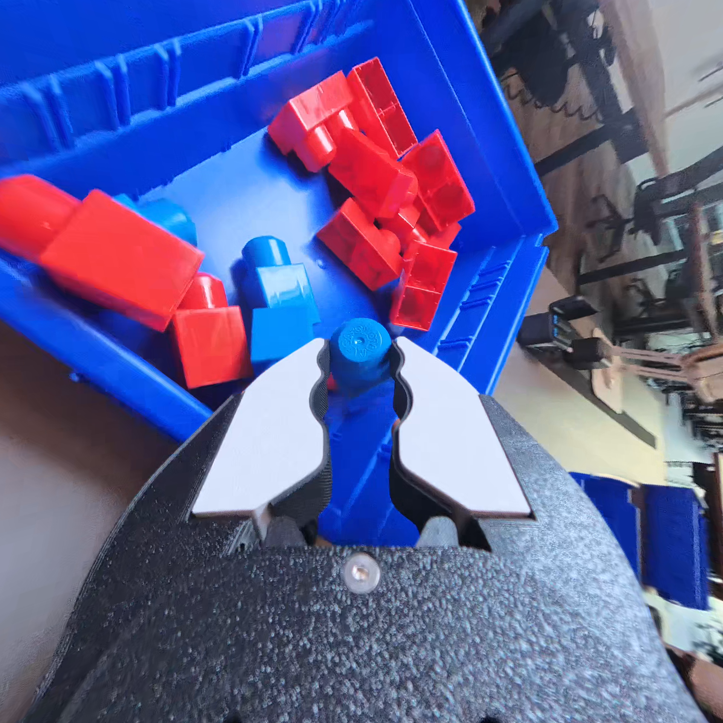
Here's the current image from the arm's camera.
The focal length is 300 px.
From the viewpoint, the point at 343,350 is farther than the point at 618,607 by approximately 7.6 centimeters.
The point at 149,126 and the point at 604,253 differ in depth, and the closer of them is the point at 149,126.
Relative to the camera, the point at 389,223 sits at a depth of 24.6 centimeters.
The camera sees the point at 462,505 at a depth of 6.4 centimeters.
